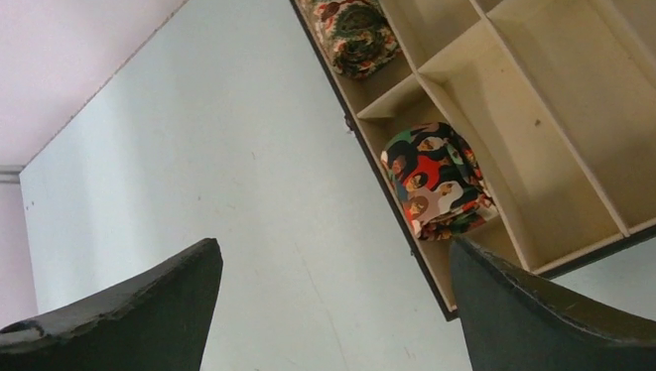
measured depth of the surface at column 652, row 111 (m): 0.261
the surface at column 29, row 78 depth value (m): 0.618
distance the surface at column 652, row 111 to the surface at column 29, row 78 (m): 0.734
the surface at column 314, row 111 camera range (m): 0.426
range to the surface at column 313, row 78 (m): 0.428
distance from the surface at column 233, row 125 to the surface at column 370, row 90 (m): 0.189
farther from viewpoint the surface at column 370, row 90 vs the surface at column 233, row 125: surface at column 233, row 125
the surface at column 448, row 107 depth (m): 0.307
